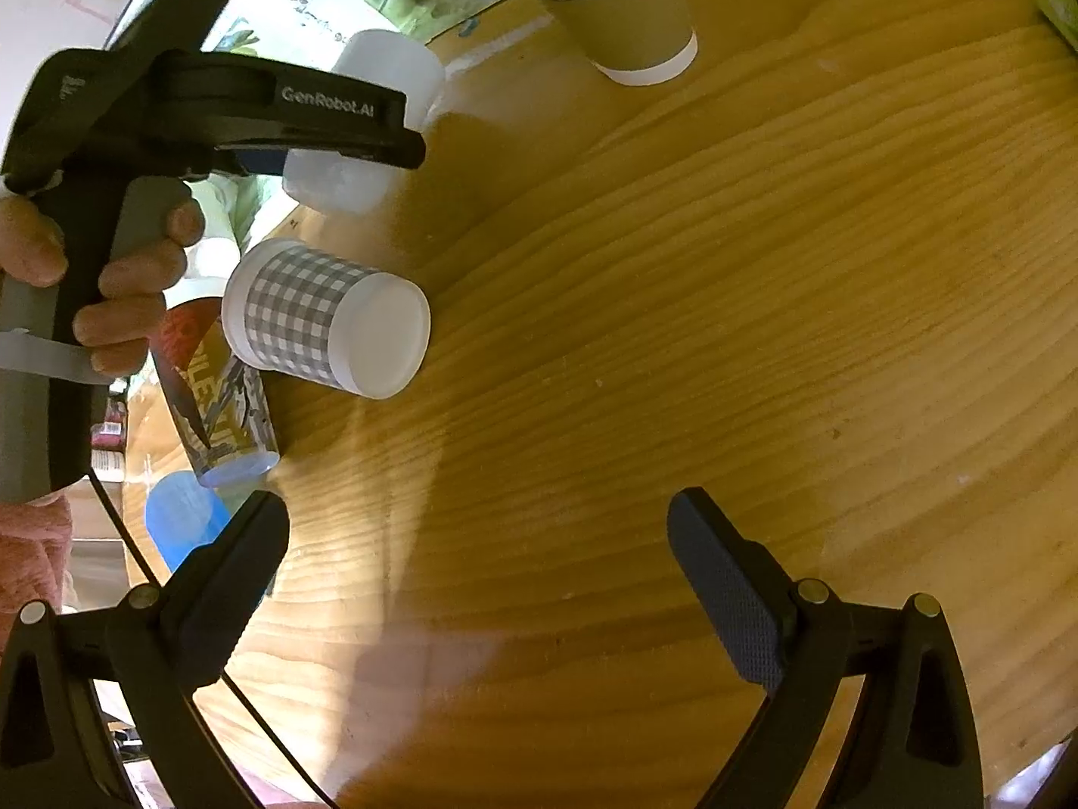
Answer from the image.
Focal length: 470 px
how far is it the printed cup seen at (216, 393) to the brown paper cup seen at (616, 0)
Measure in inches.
About 10.6 inches apart.

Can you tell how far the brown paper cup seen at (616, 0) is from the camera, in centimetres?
Roughly 12.4 centimetres.

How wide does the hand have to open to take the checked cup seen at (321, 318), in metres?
roughly 0.054 metres

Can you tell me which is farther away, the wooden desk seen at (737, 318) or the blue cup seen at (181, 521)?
The farther one is the blue cup.

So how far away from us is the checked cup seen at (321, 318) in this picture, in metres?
0.177 metres or so.

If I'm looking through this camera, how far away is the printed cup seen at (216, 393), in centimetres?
23.4 centimetres from the camera.

